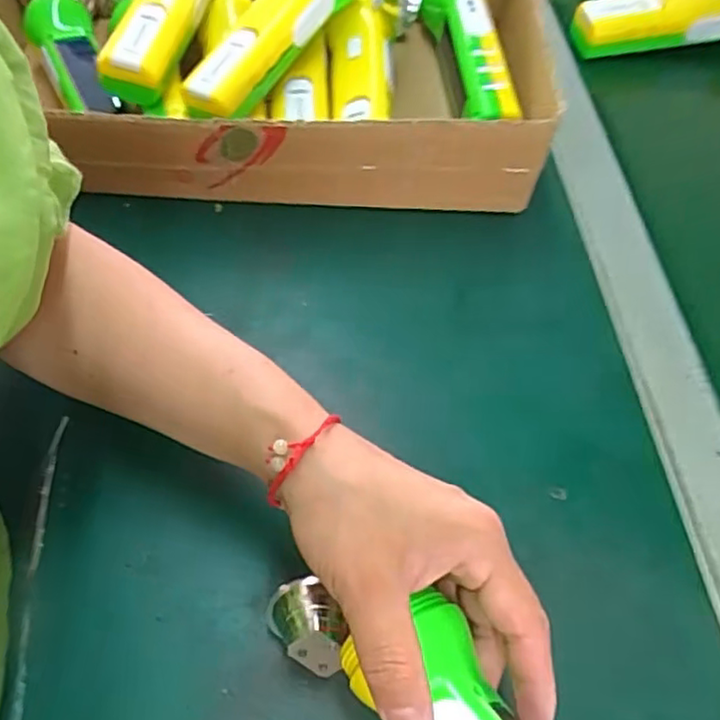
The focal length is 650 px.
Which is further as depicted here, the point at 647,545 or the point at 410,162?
the point at 410,162

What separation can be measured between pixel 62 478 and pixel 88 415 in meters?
0.044

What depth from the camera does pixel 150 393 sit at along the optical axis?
0.280 m

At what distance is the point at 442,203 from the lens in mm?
465

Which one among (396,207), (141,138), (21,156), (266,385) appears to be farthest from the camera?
(396,207)

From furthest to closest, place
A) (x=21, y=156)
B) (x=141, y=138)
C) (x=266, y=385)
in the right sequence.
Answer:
1. (x=141, y=138)
2. (x=266, y=385)
3. (x=21, y=156)

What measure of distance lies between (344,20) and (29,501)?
1.370 feet

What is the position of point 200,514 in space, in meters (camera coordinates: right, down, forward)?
(-0.090, 0.085, 0.341)

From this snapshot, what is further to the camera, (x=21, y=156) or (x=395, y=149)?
(x=395, y=149)

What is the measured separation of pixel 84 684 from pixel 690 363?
15.23 inches

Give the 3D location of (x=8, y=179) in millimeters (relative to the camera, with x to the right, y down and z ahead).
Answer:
(-123, -62, 209)

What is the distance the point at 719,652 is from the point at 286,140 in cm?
36.1

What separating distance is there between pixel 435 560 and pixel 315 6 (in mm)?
377

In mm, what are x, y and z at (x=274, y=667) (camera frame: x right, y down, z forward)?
(-44, 149, 306)

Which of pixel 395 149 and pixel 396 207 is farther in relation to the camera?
pixel 396 207

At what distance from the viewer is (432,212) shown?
47.4 cm

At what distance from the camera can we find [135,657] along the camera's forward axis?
0.300 metres

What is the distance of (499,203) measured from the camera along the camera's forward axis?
46.5 centimetres

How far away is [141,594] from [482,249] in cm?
31.2

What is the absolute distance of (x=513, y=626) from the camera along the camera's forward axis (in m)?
0.246

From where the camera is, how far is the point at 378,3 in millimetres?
503

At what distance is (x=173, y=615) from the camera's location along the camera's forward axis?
0.312 m

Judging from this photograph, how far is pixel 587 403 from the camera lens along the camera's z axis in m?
0.404
